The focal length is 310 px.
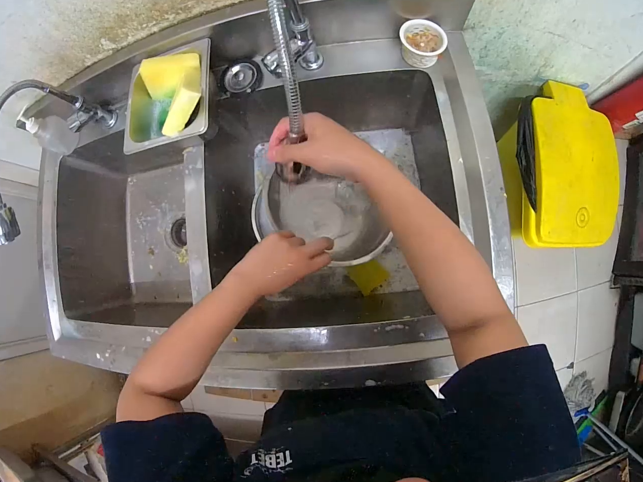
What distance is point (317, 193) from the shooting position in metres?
0.55

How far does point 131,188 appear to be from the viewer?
0.82 metres

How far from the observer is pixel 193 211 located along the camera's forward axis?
0.50 m

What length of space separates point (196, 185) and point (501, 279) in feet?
1.69

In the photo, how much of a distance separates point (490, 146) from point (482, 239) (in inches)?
5.67

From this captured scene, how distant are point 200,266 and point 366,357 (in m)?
0.30

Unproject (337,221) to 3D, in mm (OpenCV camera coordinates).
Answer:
(27, -33, 537)

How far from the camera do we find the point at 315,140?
314 mm

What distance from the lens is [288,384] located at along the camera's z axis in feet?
1.49

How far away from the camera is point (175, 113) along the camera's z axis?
0.38 metres

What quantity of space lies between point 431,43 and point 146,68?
48.2 centimetres

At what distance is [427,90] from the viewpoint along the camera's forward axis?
501 millimetres

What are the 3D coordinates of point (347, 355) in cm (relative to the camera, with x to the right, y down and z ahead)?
(4.0, 17.3, 44.8)

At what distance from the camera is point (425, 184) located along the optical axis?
707 mm

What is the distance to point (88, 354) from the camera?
506 millimetres

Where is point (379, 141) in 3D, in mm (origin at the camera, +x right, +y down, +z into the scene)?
(145, -250, 746)
